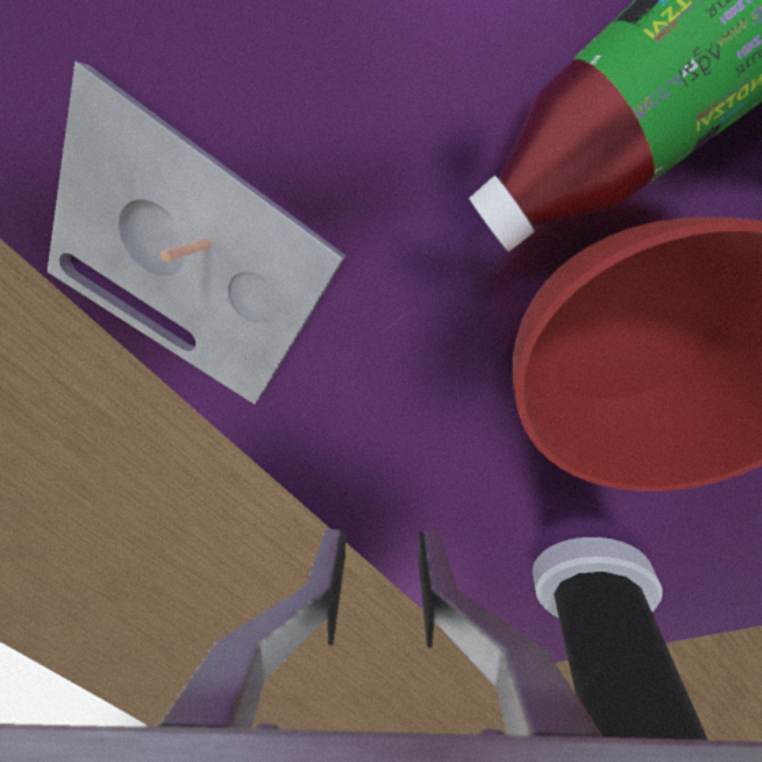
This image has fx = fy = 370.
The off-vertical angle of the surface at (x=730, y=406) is 12 deg.
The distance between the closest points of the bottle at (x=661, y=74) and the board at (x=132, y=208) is 75 mm.
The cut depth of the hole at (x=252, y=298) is 3 mm.
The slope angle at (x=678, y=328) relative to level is 0 deg.
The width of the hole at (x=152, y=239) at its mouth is 44 mm.
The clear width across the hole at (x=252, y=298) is 33 mm.
